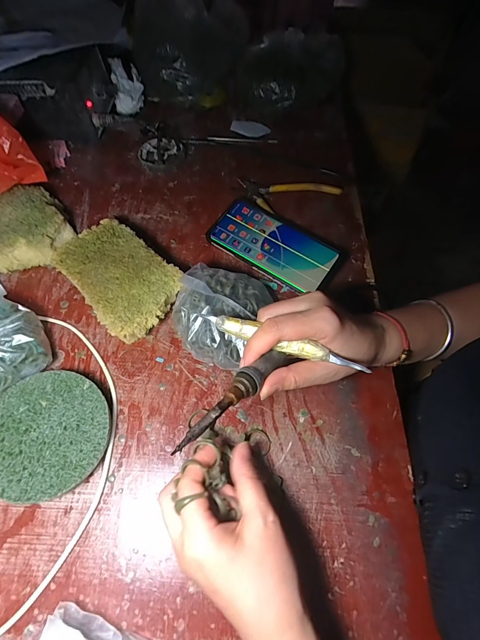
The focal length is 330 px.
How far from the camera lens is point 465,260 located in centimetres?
136.8

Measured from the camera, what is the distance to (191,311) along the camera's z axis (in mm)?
332

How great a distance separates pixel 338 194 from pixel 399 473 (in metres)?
0.369

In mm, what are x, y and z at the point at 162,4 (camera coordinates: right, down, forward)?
(-110, -449, 470)

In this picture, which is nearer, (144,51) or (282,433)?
(282,433)

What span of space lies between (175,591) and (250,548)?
0.096 meters

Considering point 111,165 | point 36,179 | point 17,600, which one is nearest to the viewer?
point 17,600

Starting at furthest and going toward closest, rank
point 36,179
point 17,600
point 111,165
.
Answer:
point 111,165
point 36,179
point 17,600

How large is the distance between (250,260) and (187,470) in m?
0.252

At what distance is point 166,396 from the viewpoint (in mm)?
333

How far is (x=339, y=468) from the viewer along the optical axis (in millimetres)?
307

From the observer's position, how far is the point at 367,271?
0.419 m

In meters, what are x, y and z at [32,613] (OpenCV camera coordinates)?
(-0.158, 0.223, 0.251)

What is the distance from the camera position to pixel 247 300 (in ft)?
1.122

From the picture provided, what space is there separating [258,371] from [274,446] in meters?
0.097

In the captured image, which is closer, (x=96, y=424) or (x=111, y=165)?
(x=96, y=424)

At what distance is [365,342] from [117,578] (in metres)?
0.280

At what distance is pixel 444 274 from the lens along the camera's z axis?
1.428m

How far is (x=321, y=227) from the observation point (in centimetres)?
45.4

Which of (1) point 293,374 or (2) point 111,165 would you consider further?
(2) point 111,165

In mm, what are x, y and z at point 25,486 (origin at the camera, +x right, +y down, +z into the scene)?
(-177, 137, 271)

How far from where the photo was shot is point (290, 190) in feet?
1.579

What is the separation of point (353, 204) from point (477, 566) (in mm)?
426
